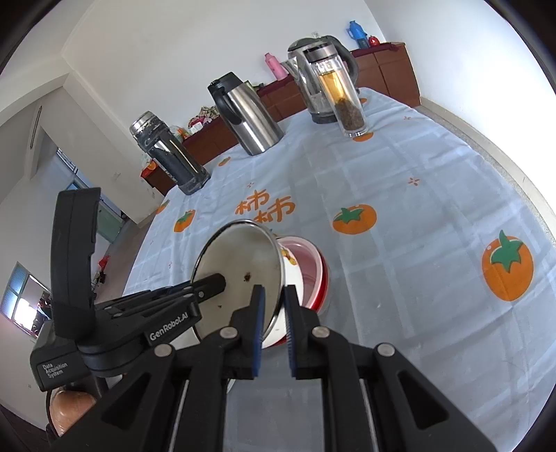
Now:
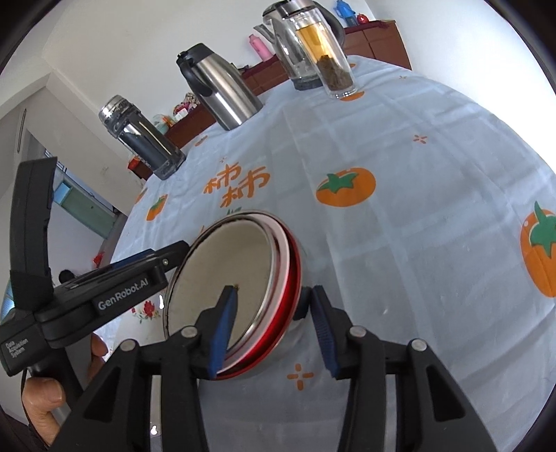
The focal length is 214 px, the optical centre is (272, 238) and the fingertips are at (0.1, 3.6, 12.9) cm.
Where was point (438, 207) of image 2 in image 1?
[419, 237]
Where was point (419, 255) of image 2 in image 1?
[402, 271]
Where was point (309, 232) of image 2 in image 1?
[327, 252]
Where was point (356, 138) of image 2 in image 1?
[364, 179]
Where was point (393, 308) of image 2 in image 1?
[384, 305]
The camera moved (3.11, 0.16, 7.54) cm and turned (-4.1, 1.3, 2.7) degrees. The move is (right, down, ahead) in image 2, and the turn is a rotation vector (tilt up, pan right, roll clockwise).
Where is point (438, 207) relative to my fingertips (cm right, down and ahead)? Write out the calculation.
Same point in image 1: (419, 237)
Lens distortion: too large to triangulate
Depth: about 13.8 cm
Right of the camera: about 14.0 cm
Down from the camera: about -2.6 cm
From the fingertips = (right, down, depth) - fingertips = (14.0, -2.6, 13.8) - (0.1, 3.6, 12.9) = (13.9, -6.2, 0.9) cm
Is that point where the fingertips would close? no
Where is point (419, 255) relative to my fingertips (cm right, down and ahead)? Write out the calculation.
Same point in image 1: (402, 271)
Lens distortion: too large to triangulate
Depth: about 13.2 cm
Right of the camera: about 11.1 cm
Down from the camera: about 1.3 cm
From the fingertips = (right, down, depth) - fingertips = (11.1, 1.3, 13.2) - (0.1, 3.6, 12.9) = (11.0, -2.3, 0.3) cm
Is that point where the fingertips would close? no
